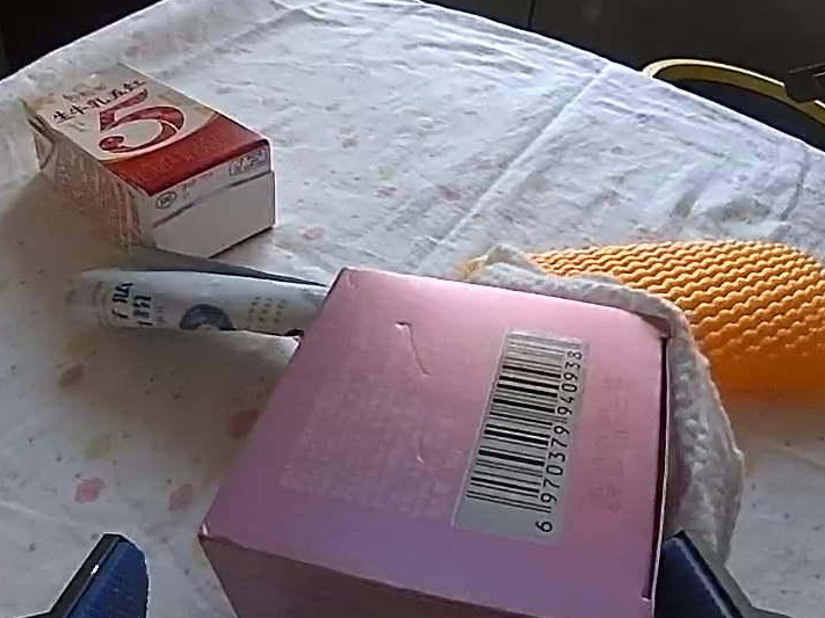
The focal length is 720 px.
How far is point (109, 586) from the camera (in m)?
0.100
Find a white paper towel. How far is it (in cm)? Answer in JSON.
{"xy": [706, 460], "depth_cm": 13.1}
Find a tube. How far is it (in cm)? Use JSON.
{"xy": [195, 302], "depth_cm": 19.8}
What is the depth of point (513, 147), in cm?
31.7
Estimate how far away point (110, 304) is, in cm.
20.4
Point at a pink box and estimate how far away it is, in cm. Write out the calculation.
Position in the image: (456, 489)
Opposite edges: (248, 439), (659, 535)
Size in the image = √((659 - 248)² + (535 - 439)²) = 422 px
True size ≈ 7.6 cm
Distance from the camera = focal length × true size / size in the image = 720 × 7.6 / 422 = 13.0 cm
